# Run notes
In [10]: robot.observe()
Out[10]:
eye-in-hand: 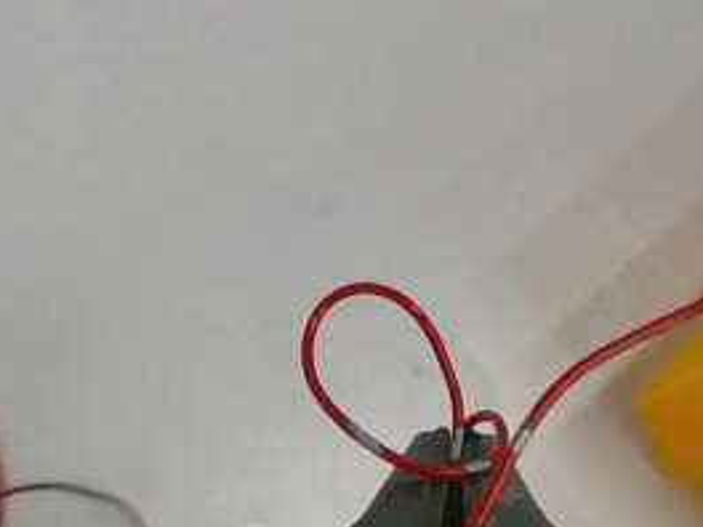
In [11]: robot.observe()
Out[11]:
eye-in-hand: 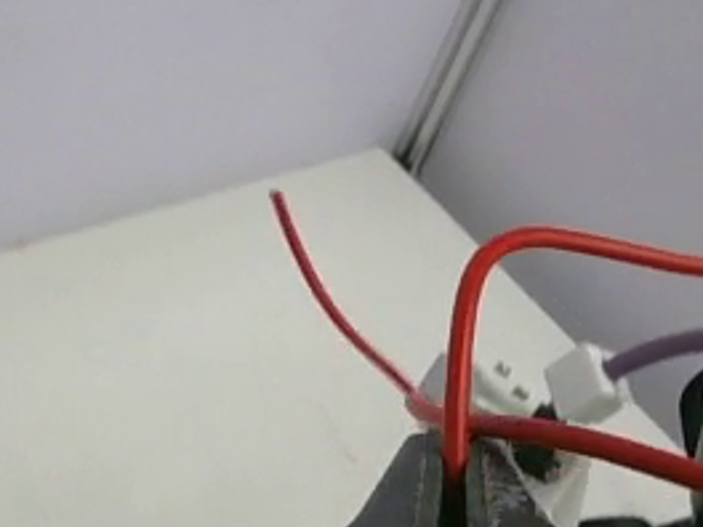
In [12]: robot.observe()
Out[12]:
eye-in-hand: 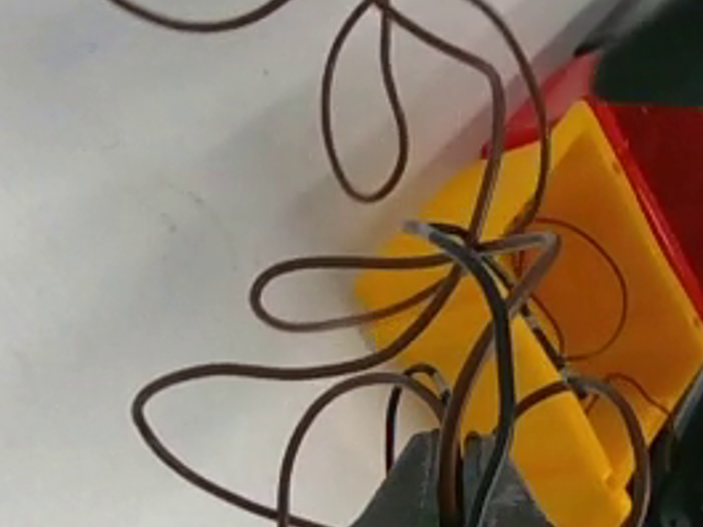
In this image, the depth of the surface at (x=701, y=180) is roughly 577mm.
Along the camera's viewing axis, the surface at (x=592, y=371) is 537mm out.
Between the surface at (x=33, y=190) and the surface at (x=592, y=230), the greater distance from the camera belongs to the surface at (x=592, y=230).
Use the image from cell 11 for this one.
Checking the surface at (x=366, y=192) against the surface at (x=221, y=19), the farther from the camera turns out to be the surface at (x=366, y=192).
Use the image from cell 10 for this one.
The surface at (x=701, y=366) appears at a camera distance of 332mm.
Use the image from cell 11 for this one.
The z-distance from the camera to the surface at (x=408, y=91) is 1068mm.
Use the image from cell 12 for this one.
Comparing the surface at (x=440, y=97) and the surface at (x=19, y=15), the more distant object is the surface at (x=440, y=97).
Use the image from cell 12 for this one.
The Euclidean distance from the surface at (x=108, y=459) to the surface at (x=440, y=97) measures 249mm.
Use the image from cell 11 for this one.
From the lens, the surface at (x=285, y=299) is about 896mm away.
